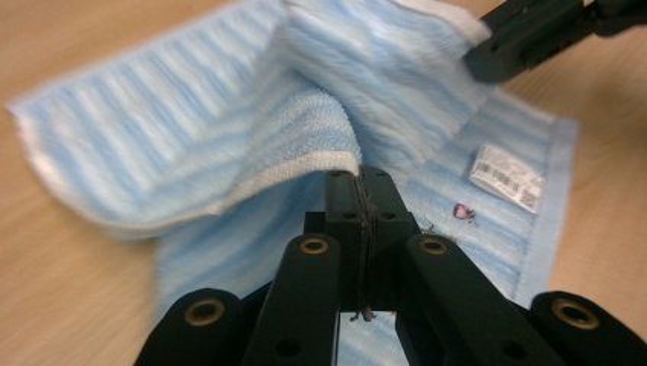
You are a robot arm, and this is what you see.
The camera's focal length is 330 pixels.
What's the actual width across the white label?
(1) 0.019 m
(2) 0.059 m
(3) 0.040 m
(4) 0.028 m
(3) 0.040 m
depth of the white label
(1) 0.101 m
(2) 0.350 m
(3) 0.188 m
(3) 0.188 m
